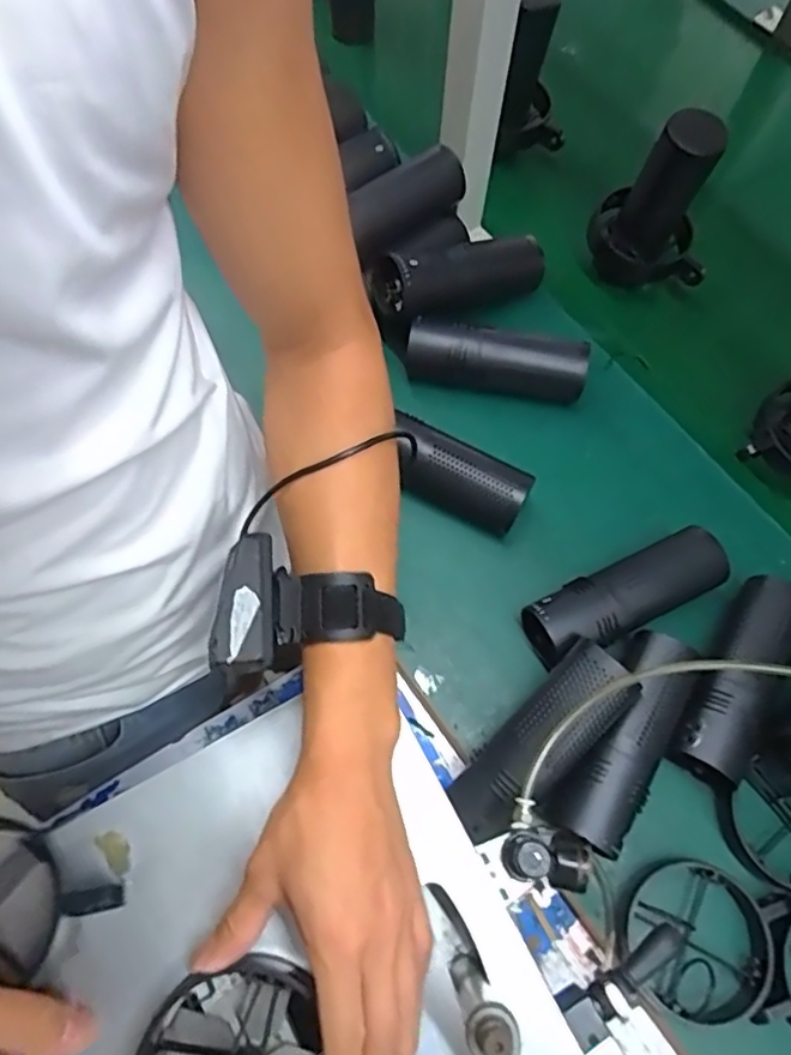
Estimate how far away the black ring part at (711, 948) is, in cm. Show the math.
Edge pixels: (698, 860), (698, 1025)
Actual span ≈ 11.5 cm
Span in the image = 1025 - 860 = 165 px
Focal length ≈ 670 px
Distance = focal length × actual span / span in the image = 670 × 11.5 / 165 = 46.7 cm
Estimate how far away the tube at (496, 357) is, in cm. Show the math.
Edge pixels: (405, 348), (587, 375)
Actual span ≈ 17.0 cm
Span in the image = √((587 - 405)² + (375 - 348)²) = 184 px
Distance = focal length × actual span / span in the image = 670 × 17.0 / 184 = 61.9 cm
